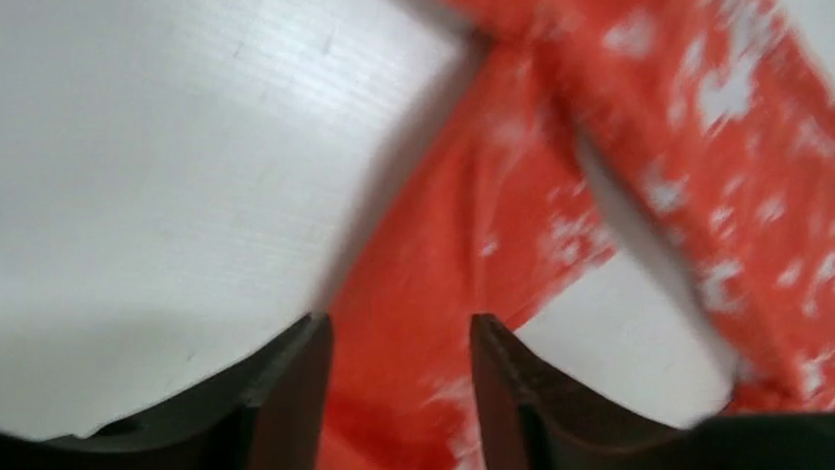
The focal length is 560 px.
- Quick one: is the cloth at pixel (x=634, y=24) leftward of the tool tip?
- No
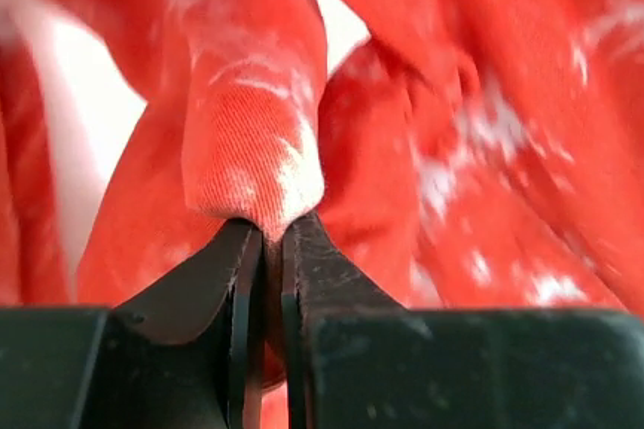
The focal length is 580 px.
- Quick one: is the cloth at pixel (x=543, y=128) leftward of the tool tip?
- No
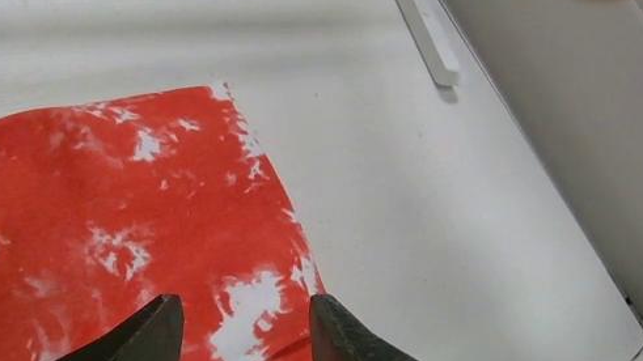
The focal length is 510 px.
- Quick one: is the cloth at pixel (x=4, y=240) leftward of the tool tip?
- Yes
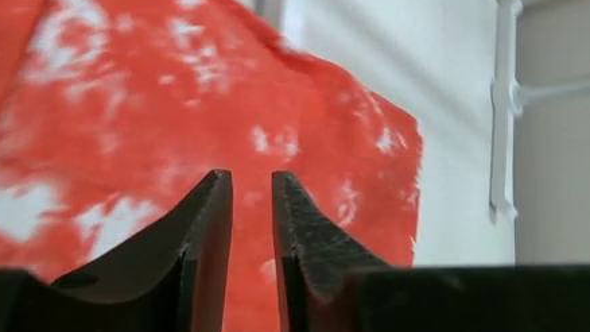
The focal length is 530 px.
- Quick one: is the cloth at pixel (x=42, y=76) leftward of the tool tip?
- Yes
